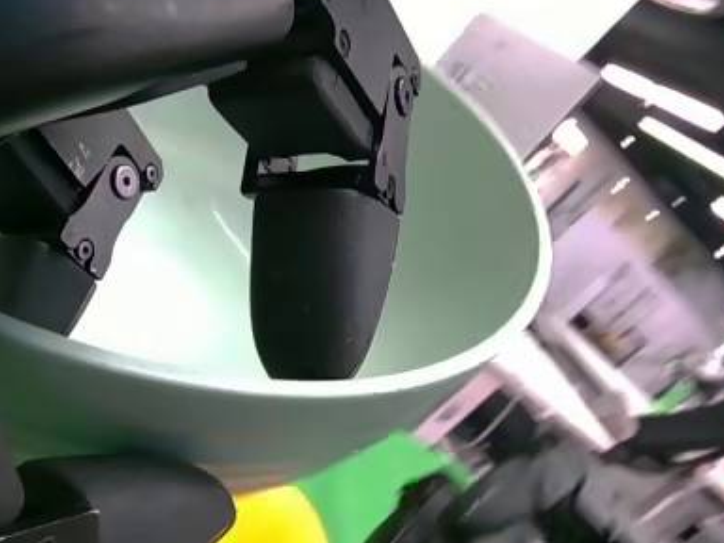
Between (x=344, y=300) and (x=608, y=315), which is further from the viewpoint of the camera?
(x=608, y=315)

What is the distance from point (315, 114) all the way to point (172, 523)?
60 mm

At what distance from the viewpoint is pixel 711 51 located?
5.09 metres

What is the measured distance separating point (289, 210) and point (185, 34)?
53 mm

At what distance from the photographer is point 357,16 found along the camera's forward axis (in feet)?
0.35

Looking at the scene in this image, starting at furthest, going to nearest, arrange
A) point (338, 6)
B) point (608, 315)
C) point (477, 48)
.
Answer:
1. point (608, 315)
2. point (477, 48)
3. point (338, 6)

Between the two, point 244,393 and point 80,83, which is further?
point 244,393

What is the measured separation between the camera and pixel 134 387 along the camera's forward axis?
9.1cm

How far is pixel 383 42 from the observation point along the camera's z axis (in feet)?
0.38

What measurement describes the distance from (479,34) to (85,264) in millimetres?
1827

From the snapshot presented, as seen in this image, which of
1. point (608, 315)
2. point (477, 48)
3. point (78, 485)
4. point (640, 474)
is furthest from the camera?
point (608, 315)

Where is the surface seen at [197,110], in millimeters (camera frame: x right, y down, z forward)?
(-49, -48, 216)

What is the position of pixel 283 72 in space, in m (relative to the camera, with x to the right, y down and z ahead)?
(-0.011, -0.028, 0.101)

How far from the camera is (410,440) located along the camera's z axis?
85.5 cm

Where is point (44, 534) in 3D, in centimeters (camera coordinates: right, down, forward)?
(-3.2, 2.7, 7.3)

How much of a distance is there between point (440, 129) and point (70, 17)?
15.1cm

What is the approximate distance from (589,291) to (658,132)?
4.277 ft

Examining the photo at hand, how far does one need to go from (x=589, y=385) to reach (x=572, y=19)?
118.6 centimetres

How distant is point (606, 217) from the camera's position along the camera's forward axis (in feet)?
19.19

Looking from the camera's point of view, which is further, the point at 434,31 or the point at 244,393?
the point at 434,31

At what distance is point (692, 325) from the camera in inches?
222.08

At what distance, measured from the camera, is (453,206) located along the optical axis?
0.19 meters

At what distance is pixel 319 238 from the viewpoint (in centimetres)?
11.7
